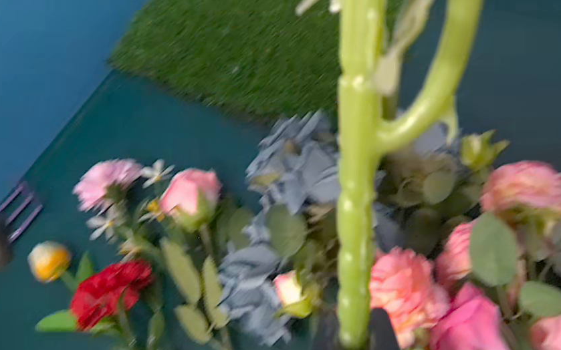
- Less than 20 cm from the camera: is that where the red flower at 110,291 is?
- no
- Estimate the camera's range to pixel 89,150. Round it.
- 69 cm
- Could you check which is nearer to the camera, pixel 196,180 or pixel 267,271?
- pixel 267,271
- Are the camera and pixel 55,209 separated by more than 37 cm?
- yes
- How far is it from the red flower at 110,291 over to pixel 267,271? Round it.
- 18 cm
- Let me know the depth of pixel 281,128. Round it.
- 44 cm
